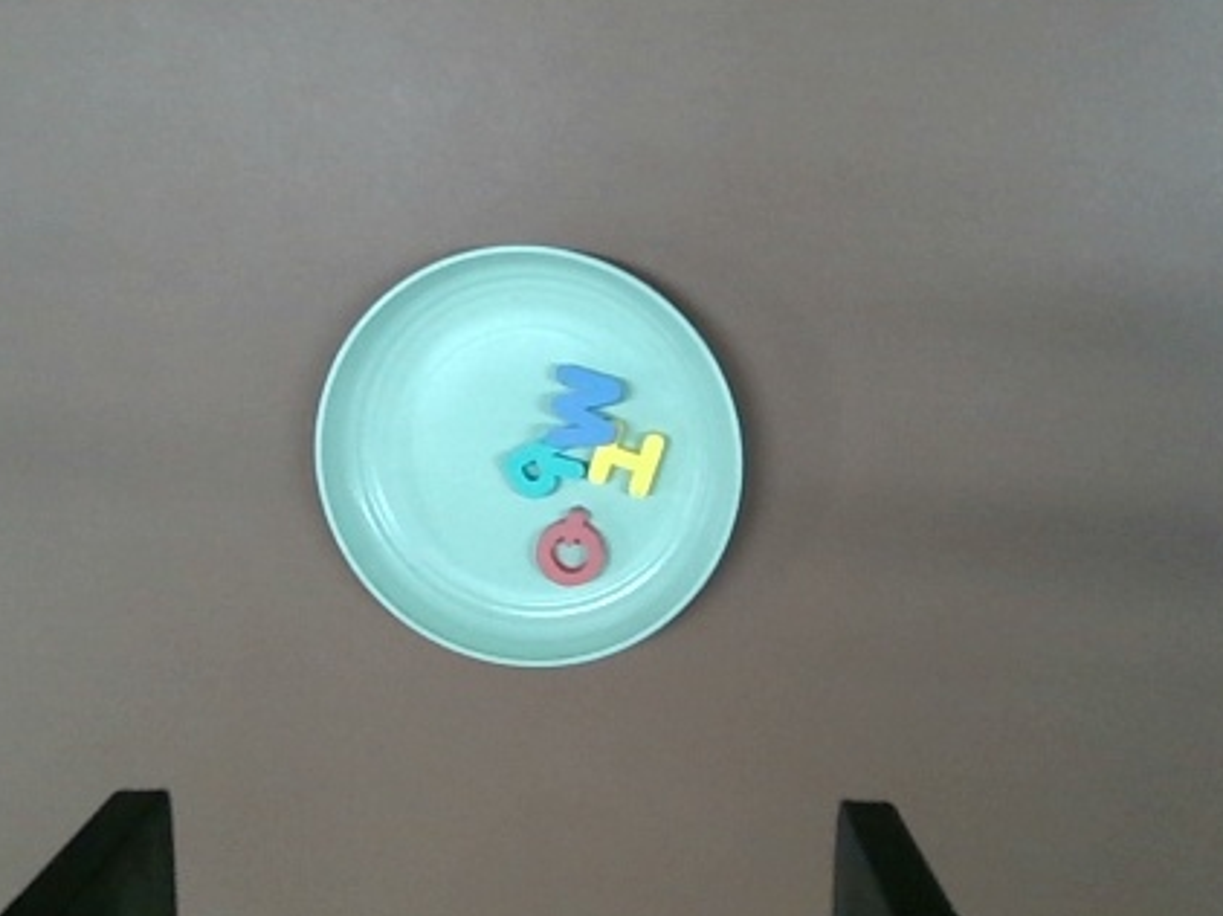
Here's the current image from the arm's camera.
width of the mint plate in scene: 200 millimeters
